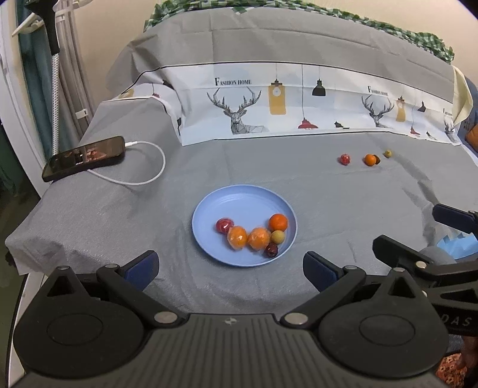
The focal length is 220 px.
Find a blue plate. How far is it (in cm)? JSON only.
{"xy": [249, 205], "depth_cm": 47.0}
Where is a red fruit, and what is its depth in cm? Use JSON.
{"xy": [224, 224], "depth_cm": 41.0}
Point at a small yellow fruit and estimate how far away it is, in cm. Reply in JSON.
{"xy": [277, 236], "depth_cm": 39.6}
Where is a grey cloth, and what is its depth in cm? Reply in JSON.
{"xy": [87, 223], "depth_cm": 25.0}
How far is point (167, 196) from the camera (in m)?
0.456
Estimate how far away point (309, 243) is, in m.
0.408
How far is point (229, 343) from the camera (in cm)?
5.0
